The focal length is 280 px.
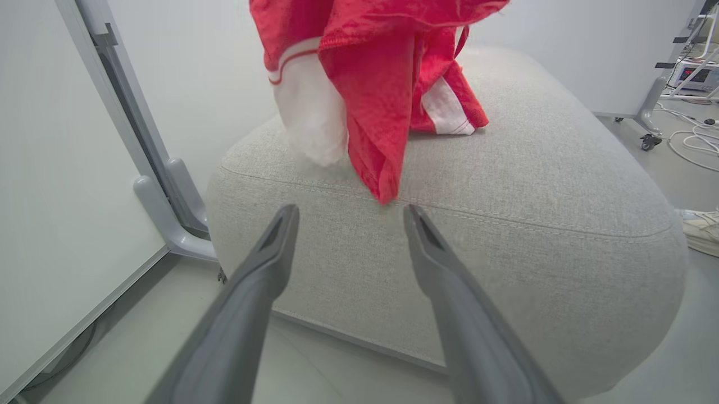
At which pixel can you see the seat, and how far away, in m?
[505,186], 0.259 m

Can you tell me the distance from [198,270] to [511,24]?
1.368 m

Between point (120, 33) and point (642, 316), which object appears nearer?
point (642, 316)

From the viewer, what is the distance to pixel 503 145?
0.299 m

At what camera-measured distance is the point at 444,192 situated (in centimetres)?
26.5

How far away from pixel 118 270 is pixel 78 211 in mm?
141

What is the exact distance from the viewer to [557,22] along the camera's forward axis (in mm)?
1006

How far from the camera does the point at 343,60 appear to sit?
192 millimetres

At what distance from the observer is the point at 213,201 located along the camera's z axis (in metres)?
0.365

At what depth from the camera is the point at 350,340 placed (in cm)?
41.4

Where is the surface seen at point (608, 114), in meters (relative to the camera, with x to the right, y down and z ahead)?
(1.054, -0.333, 1.126)

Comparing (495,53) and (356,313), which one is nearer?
(356,313)

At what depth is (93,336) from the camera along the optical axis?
0.506m

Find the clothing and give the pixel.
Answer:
(381, 85)

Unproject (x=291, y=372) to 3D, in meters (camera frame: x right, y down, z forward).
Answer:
(-0.116, 0.302, 0.454)

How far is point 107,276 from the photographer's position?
1.606ft

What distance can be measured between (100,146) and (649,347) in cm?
78.1

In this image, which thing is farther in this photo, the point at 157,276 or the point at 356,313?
the point at 157,276

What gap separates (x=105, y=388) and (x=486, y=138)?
27.88 inches
